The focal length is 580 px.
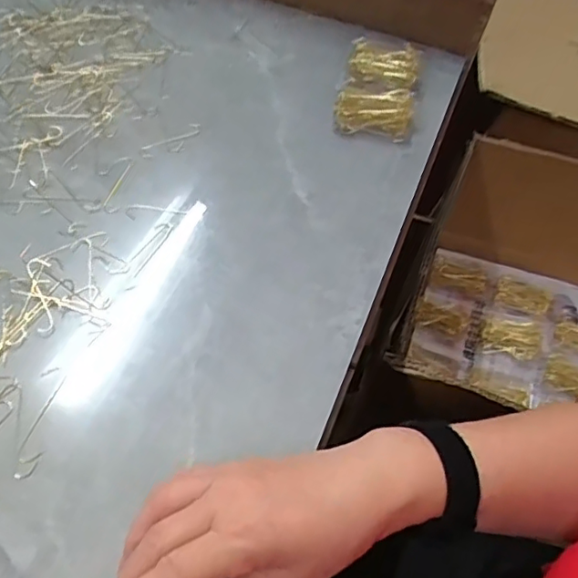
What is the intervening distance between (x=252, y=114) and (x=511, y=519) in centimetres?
40.1

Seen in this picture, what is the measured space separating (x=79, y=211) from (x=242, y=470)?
25.9cm

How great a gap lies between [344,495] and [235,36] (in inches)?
20.02

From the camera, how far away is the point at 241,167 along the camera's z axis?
507 mm

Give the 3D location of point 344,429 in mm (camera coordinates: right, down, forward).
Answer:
(48, 122, 502)

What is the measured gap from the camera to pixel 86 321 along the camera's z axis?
0.399 m

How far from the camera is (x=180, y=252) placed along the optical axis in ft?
1.433

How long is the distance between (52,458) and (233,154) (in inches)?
11.60

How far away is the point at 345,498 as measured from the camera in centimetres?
28.9

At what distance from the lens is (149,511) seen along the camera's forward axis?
29.5 cm

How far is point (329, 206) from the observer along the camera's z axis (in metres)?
0.478

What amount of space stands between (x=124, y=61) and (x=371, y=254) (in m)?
0.329

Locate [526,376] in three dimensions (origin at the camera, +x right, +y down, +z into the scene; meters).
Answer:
(0.284, 0.105, 0.693)

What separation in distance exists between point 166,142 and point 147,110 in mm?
49

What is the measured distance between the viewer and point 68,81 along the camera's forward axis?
55.0cm

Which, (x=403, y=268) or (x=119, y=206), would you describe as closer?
(x=119, y=206)

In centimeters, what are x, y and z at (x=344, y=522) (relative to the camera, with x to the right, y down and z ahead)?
(2.7, 11.6, 28.7)

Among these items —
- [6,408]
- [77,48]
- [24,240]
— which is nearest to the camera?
[6,408]

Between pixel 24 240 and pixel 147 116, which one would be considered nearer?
pixel 24 240

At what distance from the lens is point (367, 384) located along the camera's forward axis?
0.489m

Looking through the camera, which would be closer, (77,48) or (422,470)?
(422,470)

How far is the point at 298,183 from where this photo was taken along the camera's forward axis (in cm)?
48.8

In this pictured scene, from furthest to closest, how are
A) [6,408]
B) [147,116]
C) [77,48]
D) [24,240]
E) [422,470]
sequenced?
[77,48] → [147,116] → [24,240] → [6,408] → [422,470]
